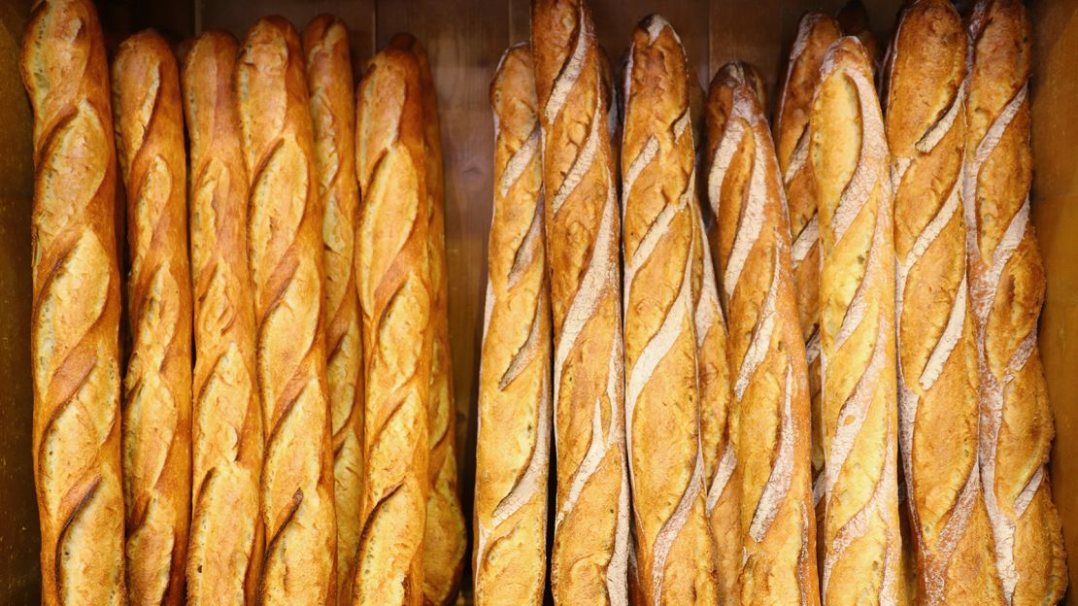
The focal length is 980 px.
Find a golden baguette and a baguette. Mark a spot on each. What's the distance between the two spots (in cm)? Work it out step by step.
Golden baguette: pixel (664, 325), depth ~ 76.6 cm
Baguette: pixel (286, 319), depth ~ 76.4 cm
Offset across the image ~ 29.7 cm
Depth offset = 76.6 - 76.4 = 0.2 cm
Distance = sqrt(offset across the image**2 + depth offset**2) = sqrt(29.7**2 + 0.2**2) = 29.7 cm
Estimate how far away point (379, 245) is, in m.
0.79
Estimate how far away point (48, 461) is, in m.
0.73
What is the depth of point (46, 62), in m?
0.76
